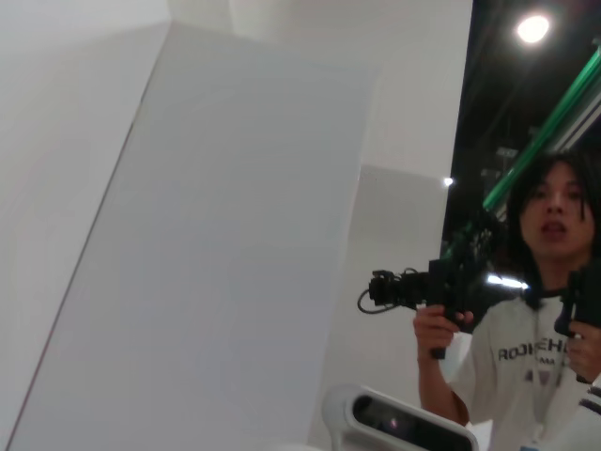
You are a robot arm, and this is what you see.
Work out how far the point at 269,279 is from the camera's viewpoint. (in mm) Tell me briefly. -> Approximately 874 millimetres.
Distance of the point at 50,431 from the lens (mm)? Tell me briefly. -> I'd say 769 millimetres.
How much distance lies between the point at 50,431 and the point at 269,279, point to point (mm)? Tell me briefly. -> Around 362 millimetres, point to point.
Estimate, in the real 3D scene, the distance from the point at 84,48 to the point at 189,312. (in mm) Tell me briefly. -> Best guess: 391 millimetres.
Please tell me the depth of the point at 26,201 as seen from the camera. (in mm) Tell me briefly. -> Its depth is about 694 millimetres.
